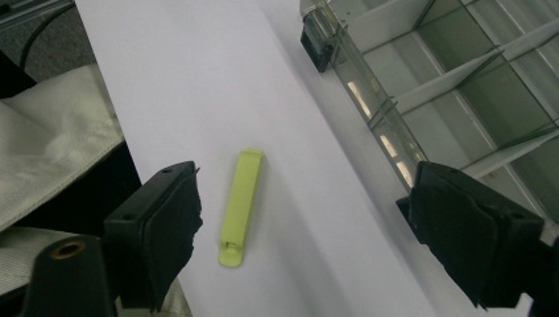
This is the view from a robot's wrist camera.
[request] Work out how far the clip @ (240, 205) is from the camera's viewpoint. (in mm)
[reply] roughly 160 millimetres
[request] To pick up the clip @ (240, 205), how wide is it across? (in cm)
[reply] roughly 1.3 centimetres
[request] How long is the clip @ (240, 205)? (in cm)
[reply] roughly 6.7 centimetres
